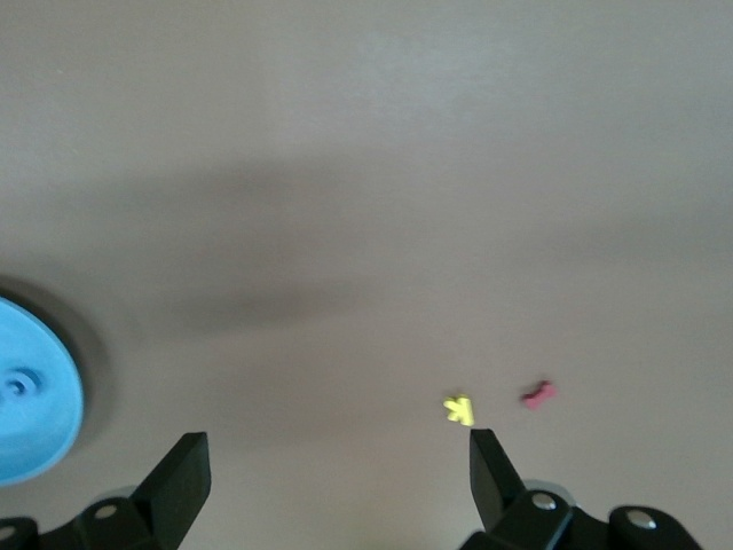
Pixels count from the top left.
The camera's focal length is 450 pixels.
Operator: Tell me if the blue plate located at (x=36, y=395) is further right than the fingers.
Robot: No.
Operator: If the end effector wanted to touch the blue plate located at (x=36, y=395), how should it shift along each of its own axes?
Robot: Left by 29.2 centimeters / down by 7.6 centimeters / forward by 23.3 centimeters.
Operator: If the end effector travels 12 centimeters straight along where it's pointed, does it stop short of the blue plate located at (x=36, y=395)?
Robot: Yes.
